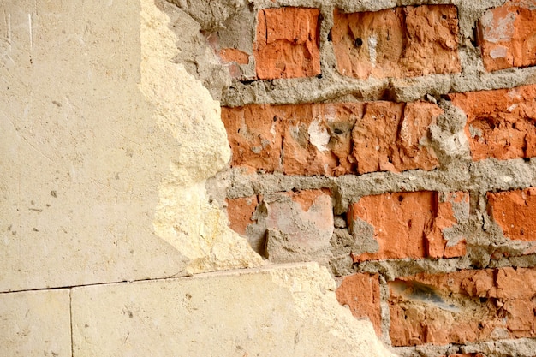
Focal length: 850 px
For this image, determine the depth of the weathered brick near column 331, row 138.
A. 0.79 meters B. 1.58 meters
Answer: A.
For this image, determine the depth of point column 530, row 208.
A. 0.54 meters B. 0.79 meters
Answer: B.
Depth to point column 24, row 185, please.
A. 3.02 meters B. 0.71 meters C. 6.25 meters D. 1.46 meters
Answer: B.
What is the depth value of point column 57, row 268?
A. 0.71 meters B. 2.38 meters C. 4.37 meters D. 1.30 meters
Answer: A.
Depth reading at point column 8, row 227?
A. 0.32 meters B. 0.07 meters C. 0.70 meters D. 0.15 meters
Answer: C.
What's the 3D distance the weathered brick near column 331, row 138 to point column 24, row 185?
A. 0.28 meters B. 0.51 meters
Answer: A.
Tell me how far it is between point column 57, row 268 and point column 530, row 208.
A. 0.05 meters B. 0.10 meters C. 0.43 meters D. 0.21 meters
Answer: C.
